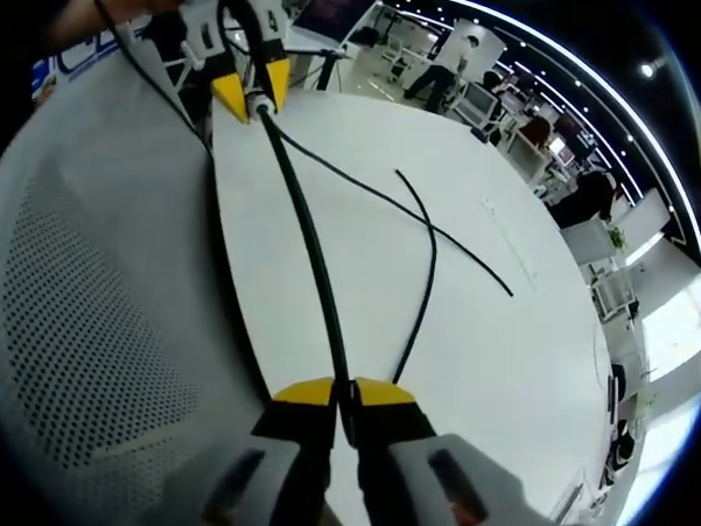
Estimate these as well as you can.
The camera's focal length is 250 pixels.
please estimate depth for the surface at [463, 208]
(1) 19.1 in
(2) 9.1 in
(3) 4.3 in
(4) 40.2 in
(1)
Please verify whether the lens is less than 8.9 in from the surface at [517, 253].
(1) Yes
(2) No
(2)
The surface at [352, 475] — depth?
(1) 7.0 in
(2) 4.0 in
(1)
